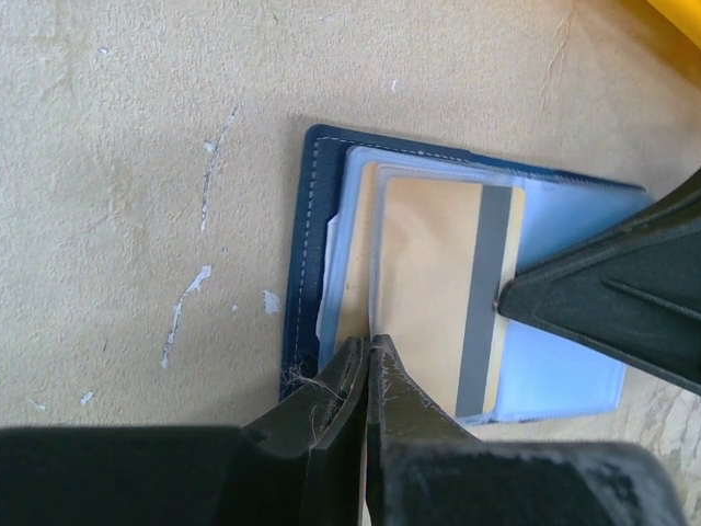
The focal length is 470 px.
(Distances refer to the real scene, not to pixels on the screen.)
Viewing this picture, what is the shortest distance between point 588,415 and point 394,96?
17.6cm

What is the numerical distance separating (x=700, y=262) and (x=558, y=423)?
10.1 centimetres

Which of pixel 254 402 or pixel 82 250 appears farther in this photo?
pixel 254 402

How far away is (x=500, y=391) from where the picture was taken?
0.176 metres

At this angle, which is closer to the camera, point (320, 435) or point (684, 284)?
point (320, 435)

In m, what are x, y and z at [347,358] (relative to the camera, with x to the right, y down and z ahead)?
(0.000, 0.024, 0.118)

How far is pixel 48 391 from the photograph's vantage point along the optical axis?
0.124 meters

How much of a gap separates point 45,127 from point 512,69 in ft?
0.500

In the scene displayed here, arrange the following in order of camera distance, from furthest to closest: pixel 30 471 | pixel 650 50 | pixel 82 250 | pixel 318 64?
pixel 650 50, pixel 318 64, pixel 82 250, pixel 30 471

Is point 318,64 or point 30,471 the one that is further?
point 318,64

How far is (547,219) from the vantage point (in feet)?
0.576

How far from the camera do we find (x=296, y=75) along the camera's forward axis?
0.466 ft

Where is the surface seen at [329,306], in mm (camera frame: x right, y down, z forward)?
(-6, 14, 150)

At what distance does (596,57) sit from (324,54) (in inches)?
5.05

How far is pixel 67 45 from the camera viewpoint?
11.8 centimetres

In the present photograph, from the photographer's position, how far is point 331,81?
147mm

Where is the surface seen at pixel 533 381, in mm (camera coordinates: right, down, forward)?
(74, 48, 182)

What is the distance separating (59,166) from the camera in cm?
12.0

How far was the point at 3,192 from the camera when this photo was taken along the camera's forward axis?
11.6 cm

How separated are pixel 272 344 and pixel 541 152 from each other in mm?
131

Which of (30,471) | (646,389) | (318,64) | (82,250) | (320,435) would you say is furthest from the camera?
(646,389)

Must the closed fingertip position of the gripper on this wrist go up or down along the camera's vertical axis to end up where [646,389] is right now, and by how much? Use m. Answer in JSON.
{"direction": "down", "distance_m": 0.042}

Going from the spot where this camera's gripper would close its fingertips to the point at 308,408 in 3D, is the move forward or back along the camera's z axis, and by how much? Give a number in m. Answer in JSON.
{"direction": "back", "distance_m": 0.061}

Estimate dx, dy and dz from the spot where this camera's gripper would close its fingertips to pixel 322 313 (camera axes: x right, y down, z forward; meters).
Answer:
(-0.015, -0.010, 0.002)

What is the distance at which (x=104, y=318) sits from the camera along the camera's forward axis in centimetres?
12.8

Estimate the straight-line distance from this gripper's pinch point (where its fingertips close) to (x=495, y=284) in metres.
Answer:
0.054

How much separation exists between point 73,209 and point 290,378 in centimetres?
7.5
